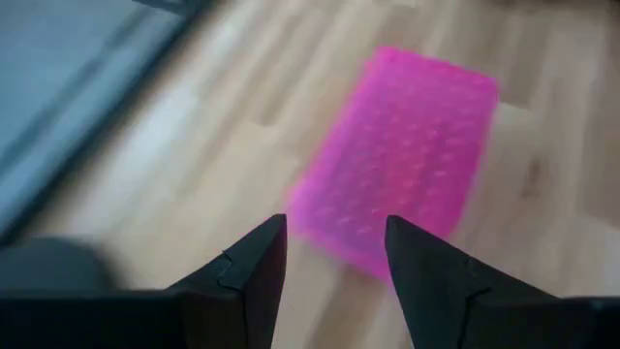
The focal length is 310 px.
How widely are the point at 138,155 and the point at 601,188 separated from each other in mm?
484

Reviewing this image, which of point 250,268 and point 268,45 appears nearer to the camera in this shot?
point 250,268

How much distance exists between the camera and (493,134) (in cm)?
33.4

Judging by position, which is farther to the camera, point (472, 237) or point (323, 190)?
point (472, 237)

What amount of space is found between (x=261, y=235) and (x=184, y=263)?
250mm

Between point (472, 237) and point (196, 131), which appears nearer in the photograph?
point (472, 237)

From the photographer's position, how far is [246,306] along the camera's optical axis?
0.204 ft

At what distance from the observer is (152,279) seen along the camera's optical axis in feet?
0.978

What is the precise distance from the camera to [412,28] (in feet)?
1.324

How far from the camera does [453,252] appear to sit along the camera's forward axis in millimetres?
76

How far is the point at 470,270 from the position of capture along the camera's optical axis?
6.7cm

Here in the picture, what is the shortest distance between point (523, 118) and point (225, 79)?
1.143ft

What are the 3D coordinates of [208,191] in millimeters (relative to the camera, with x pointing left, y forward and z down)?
(109, 331, 15)

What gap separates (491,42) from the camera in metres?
0.386

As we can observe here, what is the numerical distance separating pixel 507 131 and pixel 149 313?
382 mm

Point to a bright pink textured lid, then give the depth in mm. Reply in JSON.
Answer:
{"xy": [397, 154], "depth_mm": 257}

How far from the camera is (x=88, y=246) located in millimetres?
314

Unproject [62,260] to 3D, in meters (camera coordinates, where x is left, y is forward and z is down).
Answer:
(0.229, 0.284, 0.076)
